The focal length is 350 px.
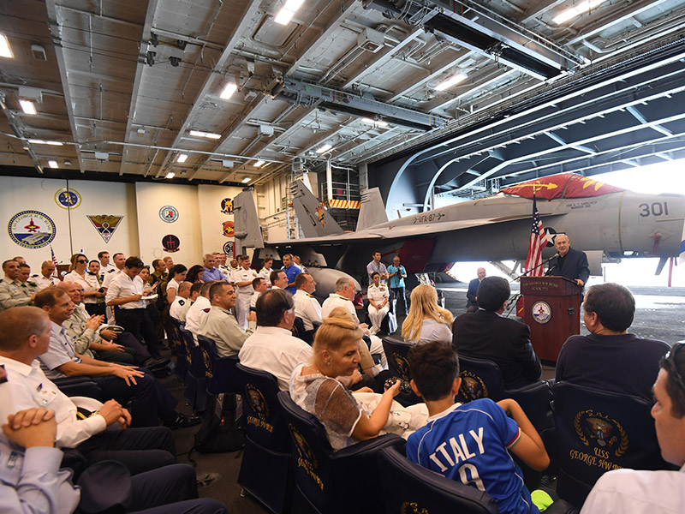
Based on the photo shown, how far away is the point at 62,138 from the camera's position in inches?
494

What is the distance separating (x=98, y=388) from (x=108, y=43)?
8.03m

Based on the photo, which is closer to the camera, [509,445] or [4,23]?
[509,445]

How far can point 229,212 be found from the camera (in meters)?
20.3

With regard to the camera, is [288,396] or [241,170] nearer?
[288,396]

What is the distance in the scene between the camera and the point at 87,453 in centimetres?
173

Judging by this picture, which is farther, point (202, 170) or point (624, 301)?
point (202, 170)

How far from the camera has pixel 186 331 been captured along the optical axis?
338 centimetres

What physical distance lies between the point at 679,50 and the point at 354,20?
6252 millimetres

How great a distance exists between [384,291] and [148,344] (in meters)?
3.87

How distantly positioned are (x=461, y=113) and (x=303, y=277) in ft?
31.7

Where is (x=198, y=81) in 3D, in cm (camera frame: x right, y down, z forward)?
(-385, -468, 927)

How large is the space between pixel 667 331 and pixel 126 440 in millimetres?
7092

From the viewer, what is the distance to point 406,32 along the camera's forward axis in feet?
23.2

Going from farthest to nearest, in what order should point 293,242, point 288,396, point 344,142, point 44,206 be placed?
point 44,206, point 344,142, point 293,242, point 288,396

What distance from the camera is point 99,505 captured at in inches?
48.2

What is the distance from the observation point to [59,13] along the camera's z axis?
6293 mm

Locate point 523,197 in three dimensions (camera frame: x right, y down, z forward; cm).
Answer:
(340, -112, 652)

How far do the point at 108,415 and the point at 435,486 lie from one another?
1663mm

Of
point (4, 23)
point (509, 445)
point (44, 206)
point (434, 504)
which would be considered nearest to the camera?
point (434, 504)

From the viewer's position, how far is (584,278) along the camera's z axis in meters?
4.39

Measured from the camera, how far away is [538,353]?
13.9 ft

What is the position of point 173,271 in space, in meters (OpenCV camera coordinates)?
(-2.76, 0.24, 5.67)
